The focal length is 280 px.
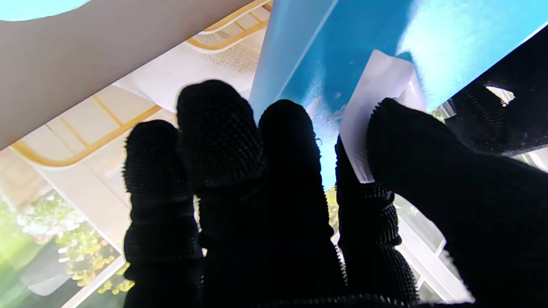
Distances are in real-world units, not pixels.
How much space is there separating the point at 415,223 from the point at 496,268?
541 millimetres

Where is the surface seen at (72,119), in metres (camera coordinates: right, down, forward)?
(-0.290, -0.049, 0.413)

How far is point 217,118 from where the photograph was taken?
68 mm

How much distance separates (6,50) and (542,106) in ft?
1.226

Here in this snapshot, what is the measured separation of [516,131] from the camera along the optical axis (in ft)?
0.325

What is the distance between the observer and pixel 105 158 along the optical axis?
41.1 cm

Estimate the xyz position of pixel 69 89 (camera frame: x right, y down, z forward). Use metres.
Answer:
(-0.263, -0.084, 0.368)

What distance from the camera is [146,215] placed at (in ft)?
0.321

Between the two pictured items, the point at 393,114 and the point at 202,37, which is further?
the point at 202,37

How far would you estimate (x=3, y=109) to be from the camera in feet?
1.032

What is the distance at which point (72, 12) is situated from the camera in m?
0.259

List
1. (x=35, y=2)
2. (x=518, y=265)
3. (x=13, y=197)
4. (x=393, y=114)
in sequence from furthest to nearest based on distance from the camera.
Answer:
(x=13, y=197) → (x=35, y=2) → (x=393, y=114) → (x=518, y=265)

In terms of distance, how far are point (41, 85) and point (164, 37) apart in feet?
0.565

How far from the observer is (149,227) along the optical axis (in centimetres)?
9.9

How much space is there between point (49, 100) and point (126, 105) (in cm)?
9.5

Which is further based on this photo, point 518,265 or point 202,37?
point 202,37

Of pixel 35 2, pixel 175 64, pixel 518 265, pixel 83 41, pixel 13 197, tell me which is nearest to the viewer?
pixel 518 265

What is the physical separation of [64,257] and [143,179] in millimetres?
394

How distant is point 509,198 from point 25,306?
512mm

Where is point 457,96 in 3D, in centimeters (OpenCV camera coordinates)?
(7.7, -2.4, 11.0)

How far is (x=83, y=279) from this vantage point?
37.9 cm

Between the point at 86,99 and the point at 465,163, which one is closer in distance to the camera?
the point at 465,163

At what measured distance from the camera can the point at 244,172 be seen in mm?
71
